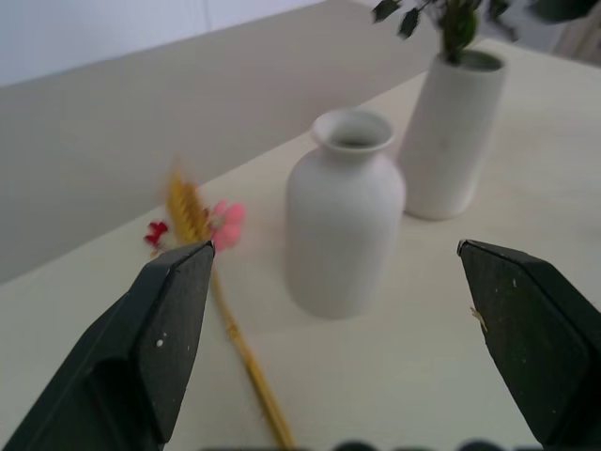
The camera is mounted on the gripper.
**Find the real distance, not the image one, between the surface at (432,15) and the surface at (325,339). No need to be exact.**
10 in

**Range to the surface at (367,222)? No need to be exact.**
8 in

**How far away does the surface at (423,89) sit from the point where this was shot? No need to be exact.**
12 in

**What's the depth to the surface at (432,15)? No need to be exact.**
11 in

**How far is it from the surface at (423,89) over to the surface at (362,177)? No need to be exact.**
6 in

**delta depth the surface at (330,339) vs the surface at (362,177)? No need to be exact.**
2 in

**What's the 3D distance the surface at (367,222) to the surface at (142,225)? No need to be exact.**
9 in

